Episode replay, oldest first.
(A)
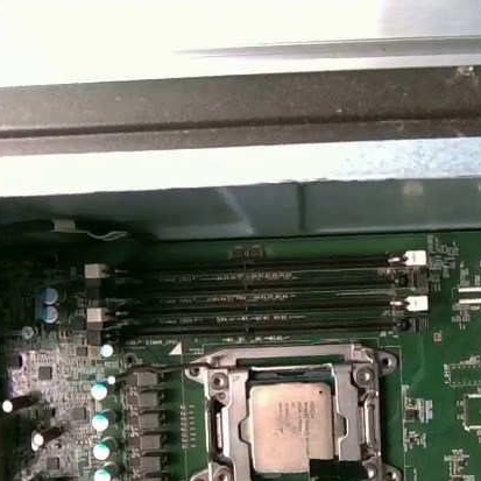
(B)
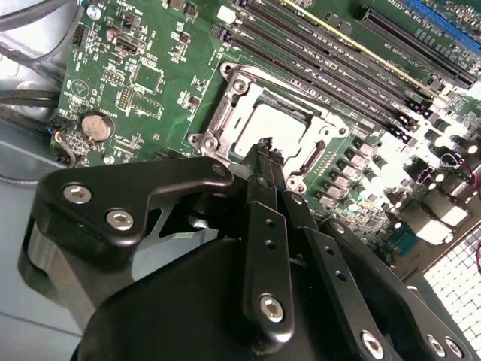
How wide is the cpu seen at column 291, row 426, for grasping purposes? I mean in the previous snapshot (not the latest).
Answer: ~0.041 meters
